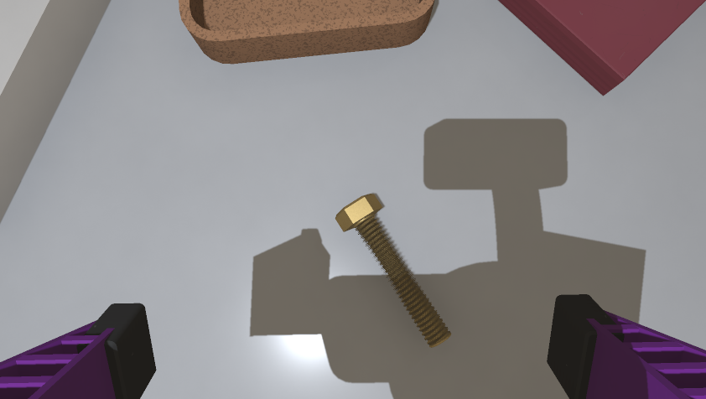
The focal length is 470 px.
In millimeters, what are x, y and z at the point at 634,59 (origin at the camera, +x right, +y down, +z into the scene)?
(174, -87, 293)

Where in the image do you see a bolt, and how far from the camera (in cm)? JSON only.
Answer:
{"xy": [403, 282], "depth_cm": 28.1}

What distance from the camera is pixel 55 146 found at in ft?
1.041

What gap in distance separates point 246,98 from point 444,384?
224mm

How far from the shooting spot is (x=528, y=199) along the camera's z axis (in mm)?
307

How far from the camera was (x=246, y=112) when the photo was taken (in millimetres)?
319

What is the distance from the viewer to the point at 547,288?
297mm

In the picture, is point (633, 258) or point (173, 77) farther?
point (173, 77)

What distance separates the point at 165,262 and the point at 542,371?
24.5 cm

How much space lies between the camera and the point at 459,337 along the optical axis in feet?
0.962

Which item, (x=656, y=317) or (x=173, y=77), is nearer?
(x=656, y=317)

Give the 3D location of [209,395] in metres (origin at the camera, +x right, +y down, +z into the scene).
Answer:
(-0.088, 0.120, 0.290)

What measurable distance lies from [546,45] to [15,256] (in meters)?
0.378

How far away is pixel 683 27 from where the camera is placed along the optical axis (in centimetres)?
32.5

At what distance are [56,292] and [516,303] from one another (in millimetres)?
291

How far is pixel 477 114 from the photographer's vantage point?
317mm

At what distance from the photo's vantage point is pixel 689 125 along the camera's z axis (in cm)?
31.4
